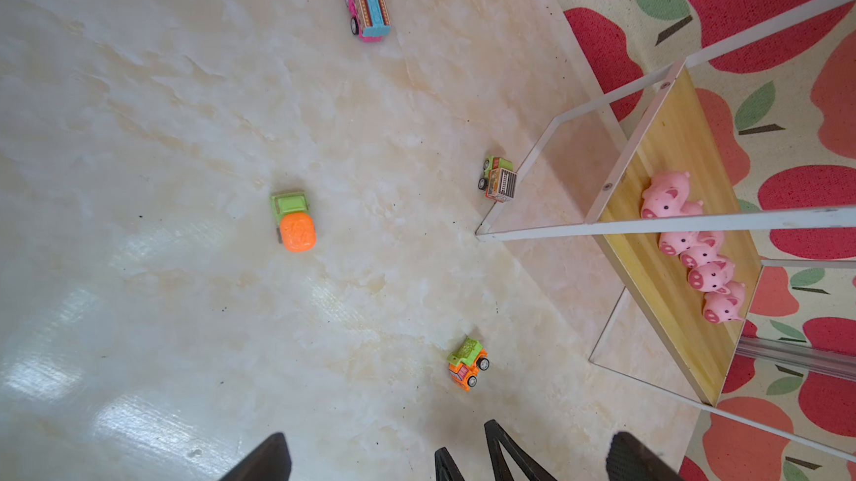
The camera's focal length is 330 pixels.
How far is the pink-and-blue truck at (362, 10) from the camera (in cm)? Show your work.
Real size: about 3.3 cm
Endpoints: (350, 13), (385, 6)
Apparent size = sqrt((385 - 350)^2 + (13 - 6)^2) = 36 px
Distance from the camera = focal length * real size / apparent size = 330 * 3.3 / 36 = 30.2 cm
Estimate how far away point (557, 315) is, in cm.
47.4
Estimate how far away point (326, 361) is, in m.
0.314
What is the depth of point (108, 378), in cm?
23.7
